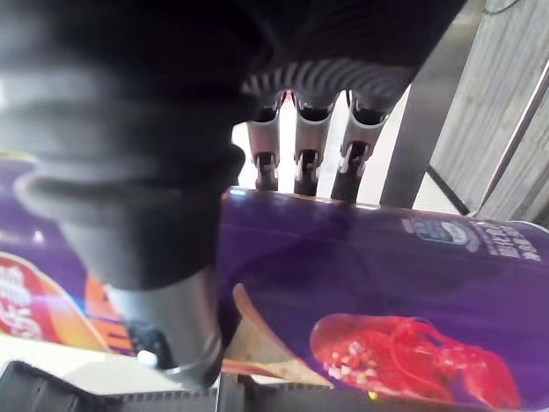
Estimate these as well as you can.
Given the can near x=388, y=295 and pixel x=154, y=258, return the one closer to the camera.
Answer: Pixel x=154, y=258.
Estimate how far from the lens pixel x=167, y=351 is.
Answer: 2.7 inches.
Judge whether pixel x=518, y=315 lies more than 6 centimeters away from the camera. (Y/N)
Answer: Y.
